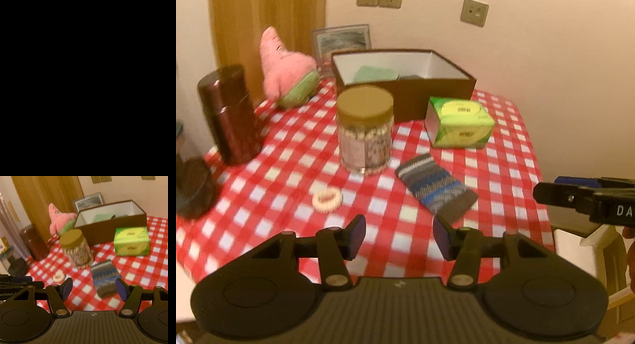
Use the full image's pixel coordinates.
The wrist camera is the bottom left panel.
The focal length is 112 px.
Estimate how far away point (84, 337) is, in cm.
3.9
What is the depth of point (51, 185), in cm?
62.8
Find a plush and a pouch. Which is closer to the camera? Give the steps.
Plush: at (59, 218), depth ~ 63.8 cm
Pouch: at (103, 278), depth ~ 36.3 cm
Depths: 36.3 < 63.8
Closer: pouch
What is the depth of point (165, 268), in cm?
33.2
